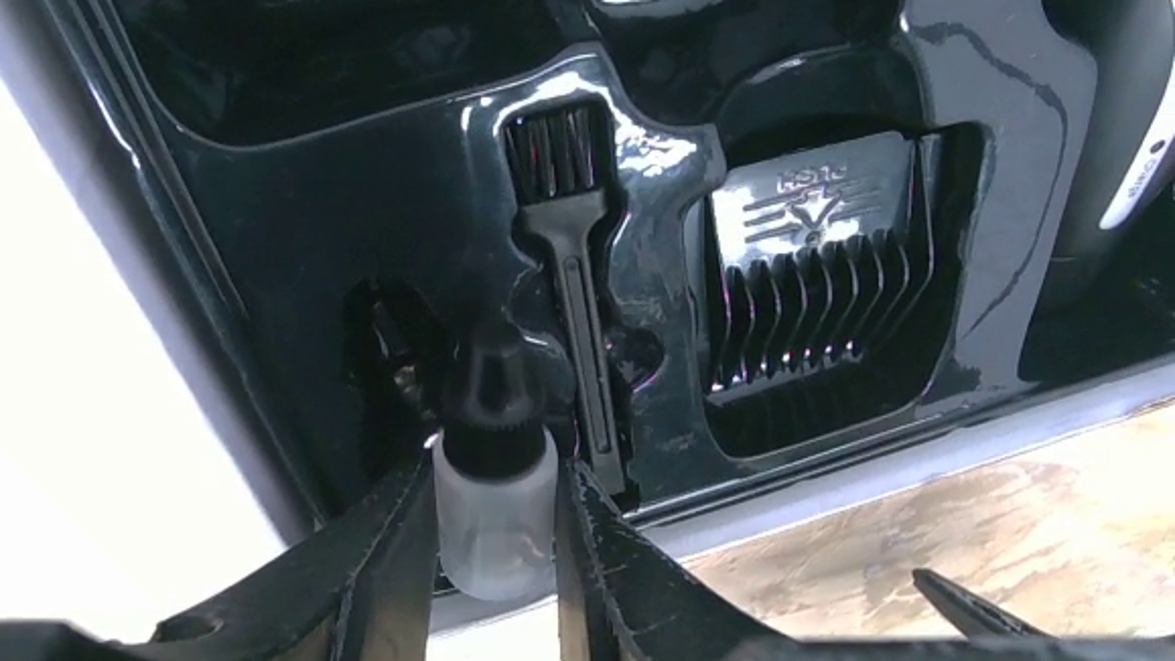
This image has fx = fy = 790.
Query: Planning a pinch grasp: is the small bottle at <496, 453> narrower than the 30 mm finger gap?
Result: yes
Query: What's the camera's distance to the small bottle at <496, 453>, in millimeters? A rough figure will do.
Result: 122 mm
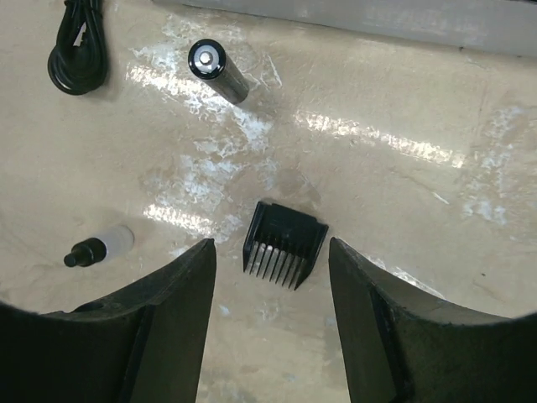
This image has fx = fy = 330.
Query: Planning a pinch grasp: is the black square comb guard at <286, 237> narrower than the 30 mm finger gap?
Result: no
Query: What's the camera's distance to the black cap at <88, 252>, in millimeters? A rough figure will do.
Result: 197 mm
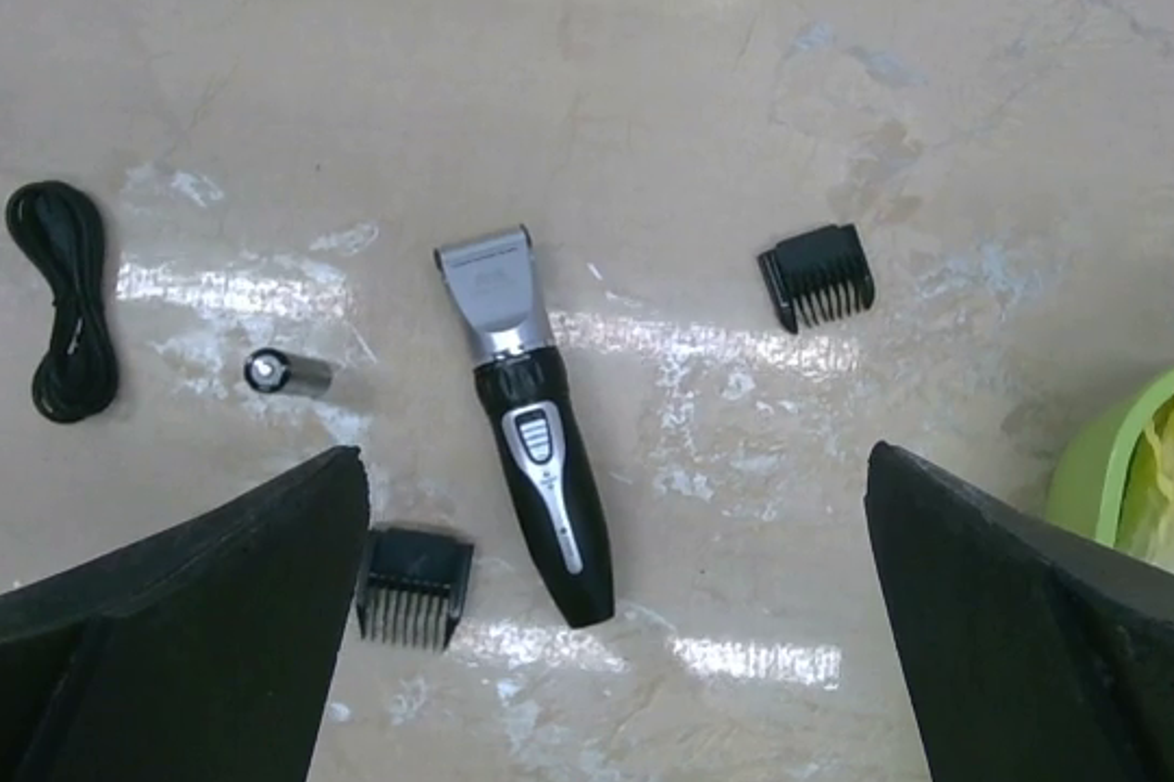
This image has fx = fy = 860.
Query: Planning a pinch grasp: is the black-and-silver clipper at <488, 272> narrower than the 60 mm finger gap?
Result: yes
Query: What's the camera's distance to the black-and-silver clipper at <488, 272>, in millimeters? A rough figure will do.
Result: 379 mm
